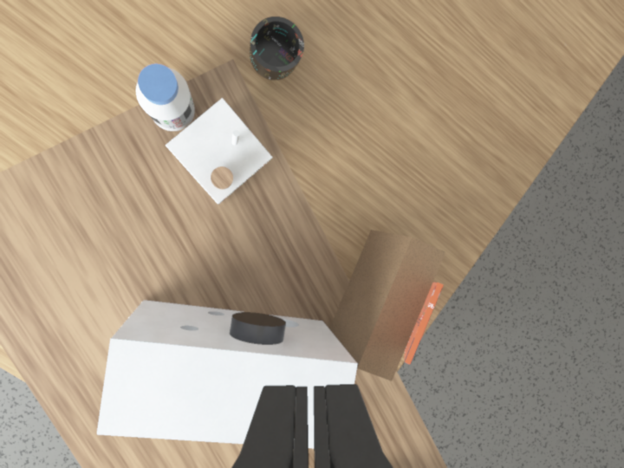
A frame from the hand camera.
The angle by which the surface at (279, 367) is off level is 0 deg.
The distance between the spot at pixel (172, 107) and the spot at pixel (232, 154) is 2.6 inches.
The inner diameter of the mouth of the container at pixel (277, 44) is 1.7 inches.
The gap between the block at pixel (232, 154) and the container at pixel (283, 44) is 2.1 inches.
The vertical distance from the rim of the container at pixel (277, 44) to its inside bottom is 1.3 inches.
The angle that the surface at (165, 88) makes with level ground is 0 deg.
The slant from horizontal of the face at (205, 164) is 0 deg.
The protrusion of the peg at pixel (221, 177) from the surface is 0.9 inches.
